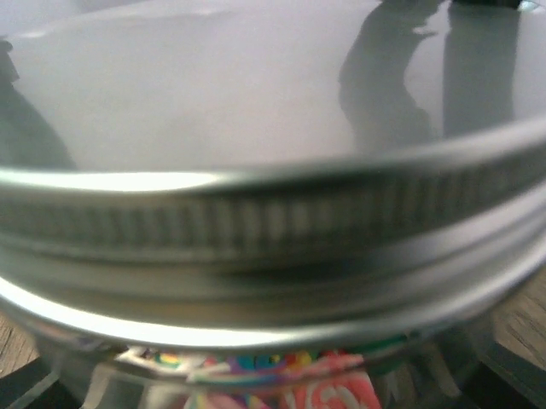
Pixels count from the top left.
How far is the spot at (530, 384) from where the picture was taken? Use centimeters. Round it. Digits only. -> 5
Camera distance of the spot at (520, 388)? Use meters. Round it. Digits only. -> 0.05
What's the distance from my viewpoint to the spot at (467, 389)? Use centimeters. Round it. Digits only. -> 7
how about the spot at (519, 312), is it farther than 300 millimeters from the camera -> no
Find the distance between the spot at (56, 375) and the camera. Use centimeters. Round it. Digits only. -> 6
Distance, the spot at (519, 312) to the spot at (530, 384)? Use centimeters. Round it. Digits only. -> 9
